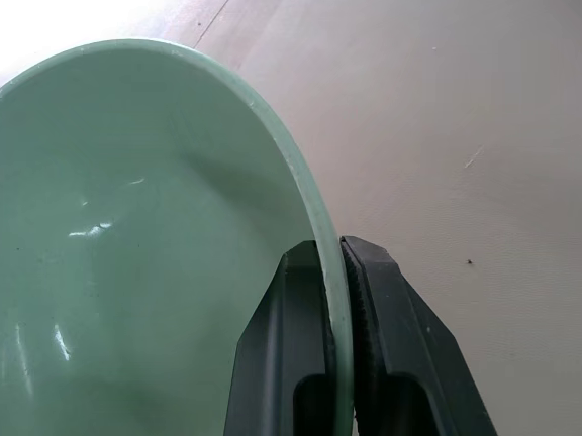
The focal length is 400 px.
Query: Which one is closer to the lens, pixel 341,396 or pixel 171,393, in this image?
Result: pixel 341,396
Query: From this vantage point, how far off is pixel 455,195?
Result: about 129 mm
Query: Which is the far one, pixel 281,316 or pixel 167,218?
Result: pixel 167,218
